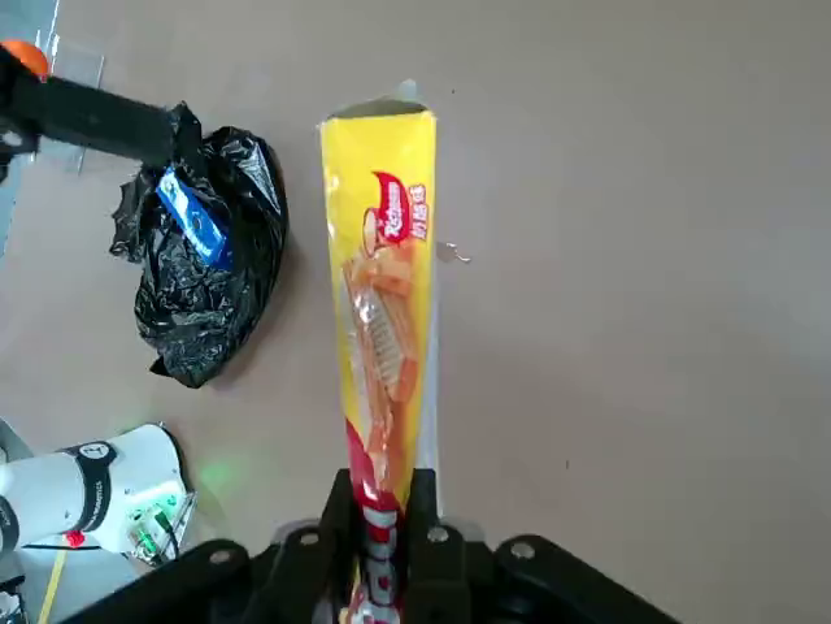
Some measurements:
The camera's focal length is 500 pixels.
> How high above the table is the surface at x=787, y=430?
0.0 inches.
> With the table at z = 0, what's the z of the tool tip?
16.7 inches.
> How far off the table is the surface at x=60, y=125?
15.9 inches.
